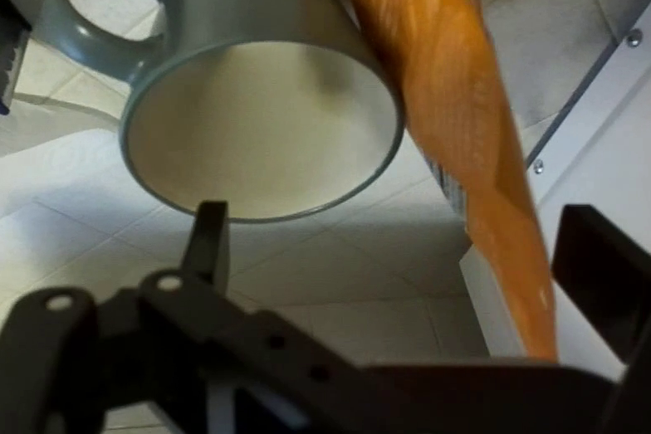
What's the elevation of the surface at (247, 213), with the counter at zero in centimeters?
9.8 centimeters
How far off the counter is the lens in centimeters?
23.7 centimeters
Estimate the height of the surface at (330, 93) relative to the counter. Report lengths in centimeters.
5.9 centimeters
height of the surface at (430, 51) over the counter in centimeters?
10.8 centimeters
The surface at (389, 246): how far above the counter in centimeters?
0.0 centimeters
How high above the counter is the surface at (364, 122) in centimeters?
8.3 centimeters
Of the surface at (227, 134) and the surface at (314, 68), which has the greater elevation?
the surface at (227, 134)
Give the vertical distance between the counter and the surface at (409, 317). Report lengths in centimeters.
1.6 centimeters
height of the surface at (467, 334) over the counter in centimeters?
3.5 centimeters
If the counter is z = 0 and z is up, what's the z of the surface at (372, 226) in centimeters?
0.0 centimeters
